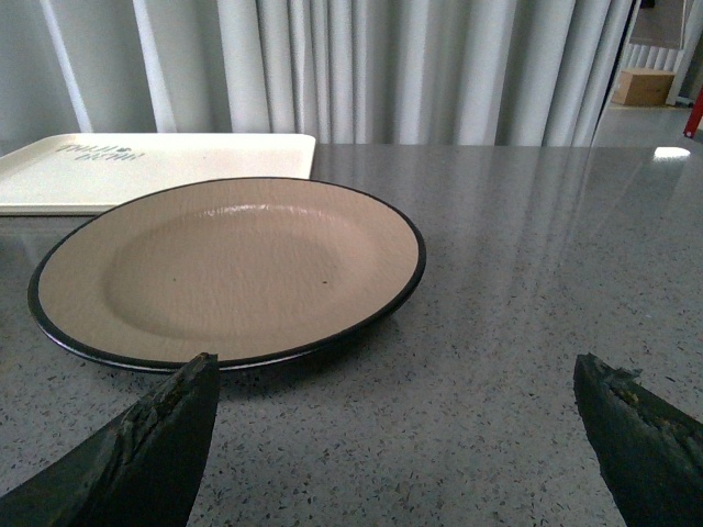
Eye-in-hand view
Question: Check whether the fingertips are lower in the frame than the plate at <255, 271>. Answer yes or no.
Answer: yes

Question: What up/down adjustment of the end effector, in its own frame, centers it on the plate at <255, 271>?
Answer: 7.8 cm down

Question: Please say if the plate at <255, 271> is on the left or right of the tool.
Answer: left

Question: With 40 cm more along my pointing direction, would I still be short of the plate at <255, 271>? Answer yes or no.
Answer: no

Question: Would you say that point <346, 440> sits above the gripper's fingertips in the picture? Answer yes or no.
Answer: no

